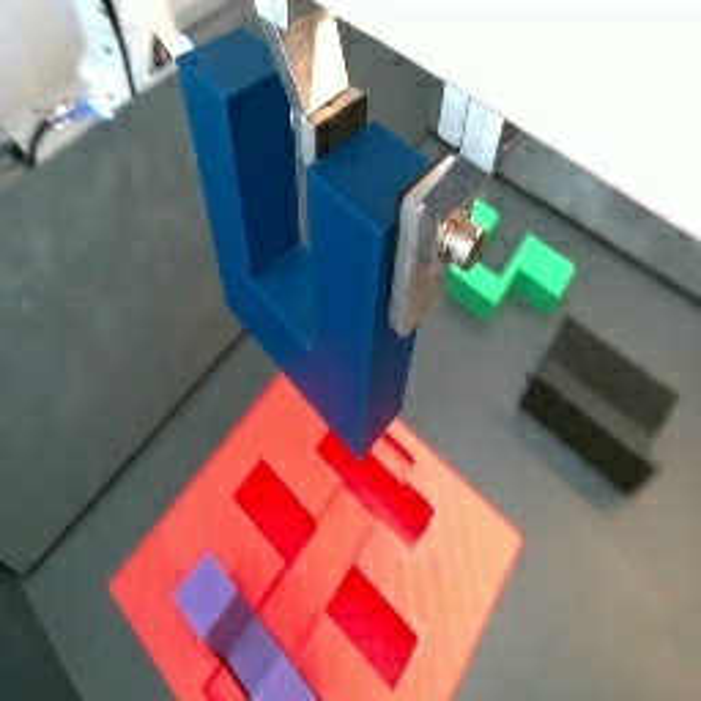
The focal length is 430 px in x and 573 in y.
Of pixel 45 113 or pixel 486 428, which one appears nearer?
pixel 486 428

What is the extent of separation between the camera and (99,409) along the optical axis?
0.405m

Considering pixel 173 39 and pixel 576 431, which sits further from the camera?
pixel 173 39

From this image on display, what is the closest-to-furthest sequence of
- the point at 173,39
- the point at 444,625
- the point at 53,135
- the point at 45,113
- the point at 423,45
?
the point at 423,45, the point at 444,625, the point at 173,39, the point at 53,135, the point at 45,113

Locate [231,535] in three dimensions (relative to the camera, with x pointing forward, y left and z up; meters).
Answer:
(0.342, 0.089, -0.109)

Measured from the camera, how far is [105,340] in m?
0.406

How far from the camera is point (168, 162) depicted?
43.6cm

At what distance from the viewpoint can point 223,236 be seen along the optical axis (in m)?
0.201

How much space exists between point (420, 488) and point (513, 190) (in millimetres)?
391

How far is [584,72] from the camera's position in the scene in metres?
0.064

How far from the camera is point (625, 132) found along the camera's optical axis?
0.063 meters

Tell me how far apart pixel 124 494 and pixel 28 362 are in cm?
12.2

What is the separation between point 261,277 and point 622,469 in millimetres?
371

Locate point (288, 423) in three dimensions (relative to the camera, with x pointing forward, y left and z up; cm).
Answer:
(38.4, 4.8, -4.7)

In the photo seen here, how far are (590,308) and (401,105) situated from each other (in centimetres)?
32.6

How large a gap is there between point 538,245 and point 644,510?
0.241 meters

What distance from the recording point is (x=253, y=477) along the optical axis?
0.378m

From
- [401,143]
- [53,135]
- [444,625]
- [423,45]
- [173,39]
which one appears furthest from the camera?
[53,135]

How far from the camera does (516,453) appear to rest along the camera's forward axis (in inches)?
16.84

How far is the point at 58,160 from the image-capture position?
0.379 m

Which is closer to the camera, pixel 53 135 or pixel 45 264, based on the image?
pixel 45 264

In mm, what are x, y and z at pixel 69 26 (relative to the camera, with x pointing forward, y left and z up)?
(697, 447, 403)

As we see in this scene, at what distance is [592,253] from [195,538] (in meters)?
0.525
